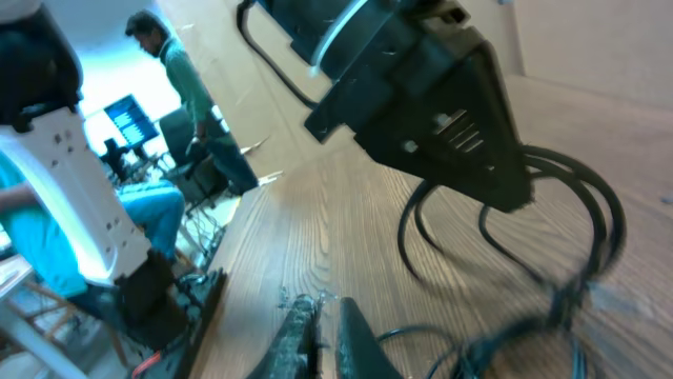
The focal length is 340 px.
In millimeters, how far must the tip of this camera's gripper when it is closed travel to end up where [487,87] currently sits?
106

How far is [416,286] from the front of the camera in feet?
1.336

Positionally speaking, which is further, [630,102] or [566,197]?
[630,102]

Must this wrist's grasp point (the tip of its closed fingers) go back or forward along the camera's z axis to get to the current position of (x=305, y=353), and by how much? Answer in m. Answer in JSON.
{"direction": "back", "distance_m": 0.032}

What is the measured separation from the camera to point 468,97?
5.46 inches

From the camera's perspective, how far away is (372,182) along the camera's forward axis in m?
0.697

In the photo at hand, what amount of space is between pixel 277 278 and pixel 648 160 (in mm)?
530

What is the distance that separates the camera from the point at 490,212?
1.527 ft

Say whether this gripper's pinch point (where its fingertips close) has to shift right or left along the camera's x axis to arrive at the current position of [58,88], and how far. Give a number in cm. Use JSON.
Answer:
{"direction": "left", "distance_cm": 25.5}

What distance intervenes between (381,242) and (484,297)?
0.601ft

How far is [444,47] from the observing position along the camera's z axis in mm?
122

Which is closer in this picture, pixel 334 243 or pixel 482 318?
pixel 482 318

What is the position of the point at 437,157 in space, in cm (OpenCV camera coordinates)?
(5.0, -1.5, 16.5)

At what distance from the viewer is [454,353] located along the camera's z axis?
317 mm

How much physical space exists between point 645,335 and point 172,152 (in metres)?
3.807

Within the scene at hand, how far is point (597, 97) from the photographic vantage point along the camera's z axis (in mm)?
600

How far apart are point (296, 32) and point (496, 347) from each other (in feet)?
1.010

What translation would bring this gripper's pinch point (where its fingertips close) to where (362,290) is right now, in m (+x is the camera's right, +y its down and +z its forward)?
(0.037, 0.098, 0.348)

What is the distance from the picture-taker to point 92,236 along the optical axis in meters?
0.363

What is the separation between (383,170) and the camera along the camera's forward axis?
72.4cm

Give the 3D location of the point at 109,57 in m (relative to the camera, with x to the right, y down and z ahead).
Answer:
(-2.171, -1.262, 3.273)

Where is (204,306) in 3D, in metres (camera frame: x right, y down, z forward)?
(-0.201, 0.184, 0.526)

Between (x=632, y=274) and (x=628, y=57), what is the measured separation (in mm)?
400

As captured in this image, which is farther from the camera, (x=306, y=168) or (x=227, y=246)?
(x=306, y=168)

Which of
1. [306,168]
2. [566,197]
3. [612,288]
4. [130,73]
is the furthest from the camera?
[130,73]

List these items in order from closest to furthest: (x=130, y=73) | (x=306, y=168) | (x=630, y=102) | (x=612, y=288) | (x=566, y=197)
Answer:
1. (x=612, y=288)
2. (x=566, y=197)
3. (x=630, y=102)
4. (x=306, y=168)
5. (x=130, y=73)

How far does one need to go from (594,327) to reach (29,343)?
1.923 metres
